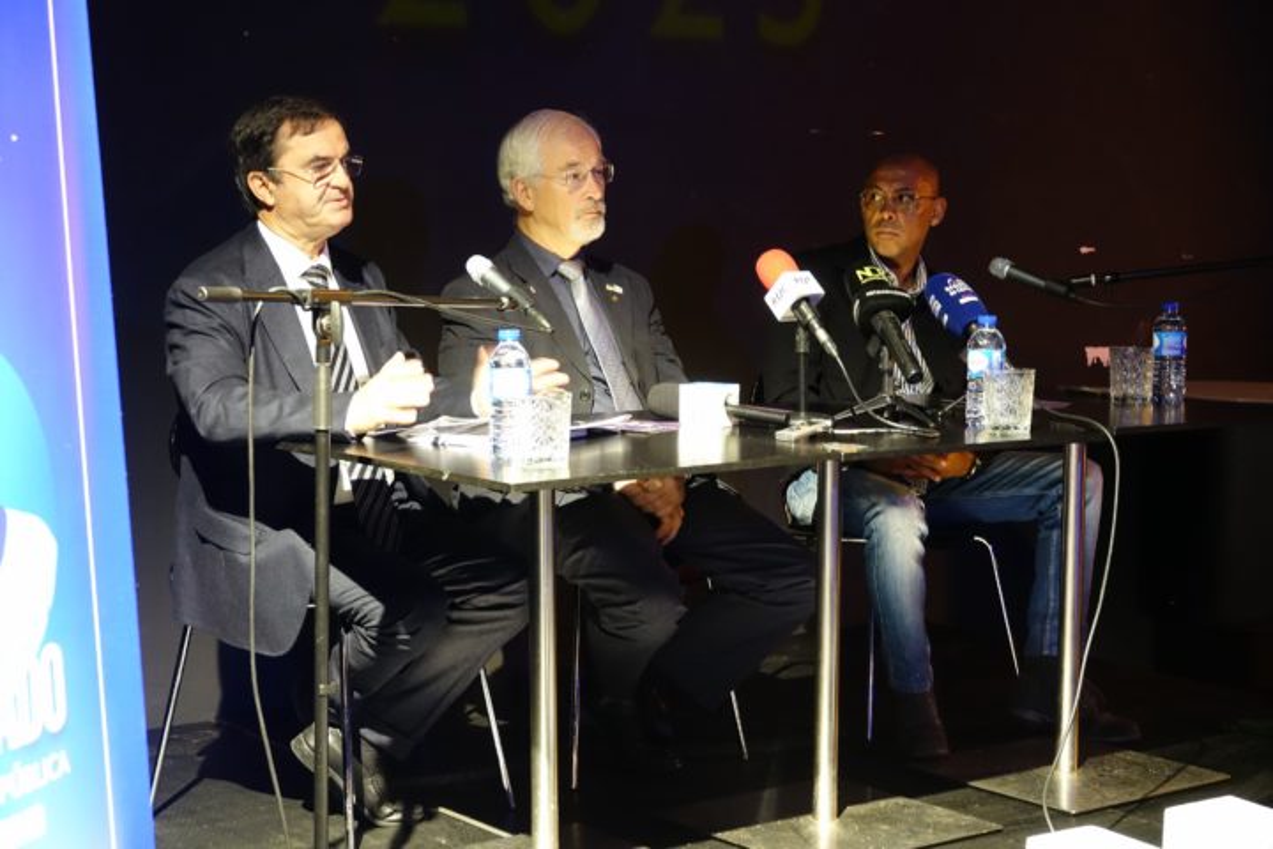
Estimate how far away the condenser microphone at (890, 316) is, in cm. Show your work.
Edges: (849, 286), (925, 373)
True size across the line of sight: about 20.9 cm
Size in the image = sqrt((925 - 849)^2 + (373 - 286)^2) = 116 px
Focal length: about 2300 px
Distance = focal length * true size / size in the image = 2300 * 20.9 / 116 = 414.4 cm
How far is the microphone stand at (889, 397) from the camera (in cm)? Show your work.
Edges: (833, 419), (934, 419)
True size across the line of sight: about 18.6 cm
Size in the image = 934 - 833 = 101 px
Distance = focal length * true size / size in the image = 2300 * 18.6 / 101 = 423.6 cm
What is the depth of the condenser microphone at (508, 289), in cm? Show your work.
Edges: (468, 258), (550, 331)
True size across the line of sight: about 18.8 cm
Size in the image = sqrt((550 - 468)^2 + (331 - 258)^2) = 110 px
Distance = focal length * true size / size in the image = 2300 * 18.8 / 110 = 393.1 cm
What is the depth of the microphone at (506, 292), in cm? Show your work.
Edges: (467, 259), (552, 327)
True size across the line of sight: about 18.5 cm
Size in the image = sqrt((552 - 467)^2 + (327 - 259)^2) = 109 px
Distance = focal length * true size / size in the image = 2300 * 18.5 / 109 = 390.4 cm
